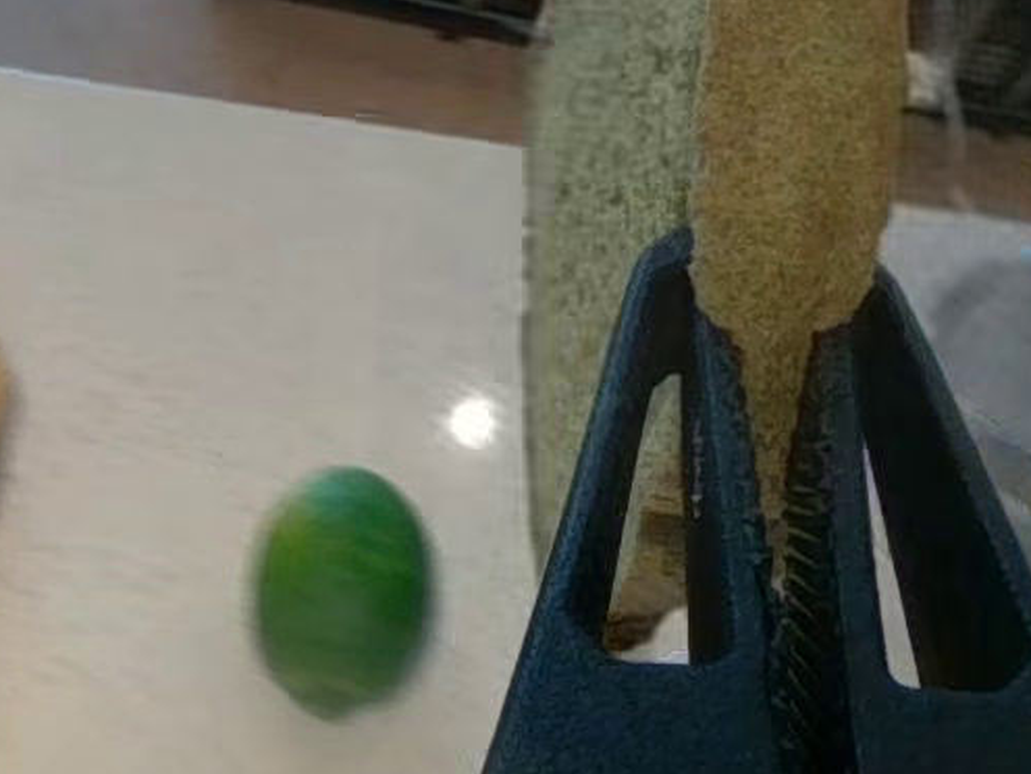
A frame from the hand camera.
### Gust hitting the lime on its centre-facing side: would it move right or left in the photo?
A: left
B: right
A: left

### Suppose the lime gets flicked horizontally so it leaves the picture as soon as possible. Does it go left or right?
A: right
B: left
B: left

